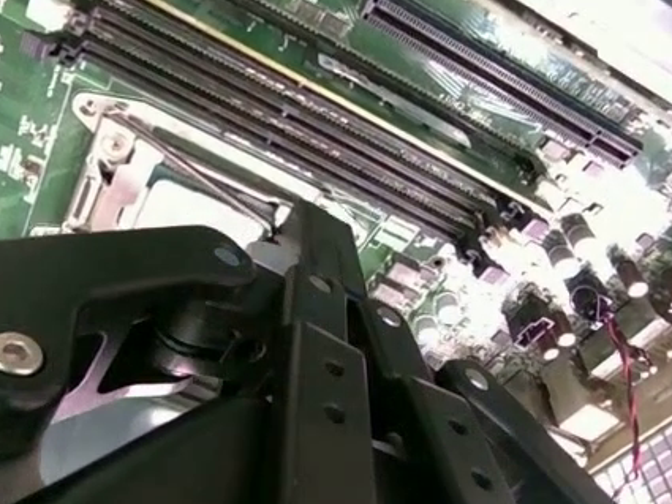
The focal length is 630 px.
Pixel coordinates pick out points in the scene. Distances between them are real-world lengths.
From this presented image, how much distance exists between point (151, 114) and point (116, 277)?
111 mm

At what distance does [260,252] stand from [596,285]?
0.460 ft

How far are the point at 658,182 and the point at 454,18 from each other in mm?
86

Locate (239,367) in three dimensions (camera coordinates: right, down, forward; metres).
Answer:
(-0.017, 0.021, 0.110)

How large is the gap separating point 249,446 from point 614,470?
191 mm

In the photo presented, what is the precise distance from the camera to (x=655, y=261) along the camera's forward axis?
0.738ft

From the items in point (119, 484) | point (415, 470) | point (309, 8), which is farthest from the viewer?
point (309, 8)

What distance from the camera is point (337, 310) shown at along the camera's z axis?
11.5 cm

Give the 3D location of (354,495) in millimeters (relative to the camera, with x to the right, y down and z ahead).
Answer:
(2, 28, 72)

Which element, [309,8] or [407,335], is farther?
[309,8]

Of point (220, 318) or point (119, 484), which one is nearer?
point (119, 484)

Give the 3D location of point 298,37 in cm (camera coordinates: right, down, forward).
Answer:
(-1.1, -5.8, 17.2)

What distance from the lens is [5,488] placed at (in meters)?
0.07

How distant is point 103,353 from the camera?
0.317 ft

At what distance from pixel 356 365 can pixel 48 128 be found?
14.7 centimetres

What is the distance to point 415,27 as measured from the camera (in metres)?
0.17

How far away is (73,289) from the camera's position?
85 millimetres

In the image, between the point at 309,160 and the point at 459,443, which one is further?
the point at 309,160

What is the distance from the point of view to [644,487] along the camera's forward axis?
0.28m

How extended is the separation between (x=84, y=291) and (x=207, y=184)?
0.12 m

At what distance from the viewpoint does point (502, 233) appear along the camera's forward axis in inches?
7.89

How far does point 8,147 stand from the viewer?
197 mm

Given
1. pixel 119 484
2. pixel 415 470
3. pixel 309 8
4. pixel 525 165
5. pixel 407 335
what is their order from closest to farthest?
pixel 119 484 < pixel 415 470 < pixel 407 335 < pixel 309 8 < pixel 525 165
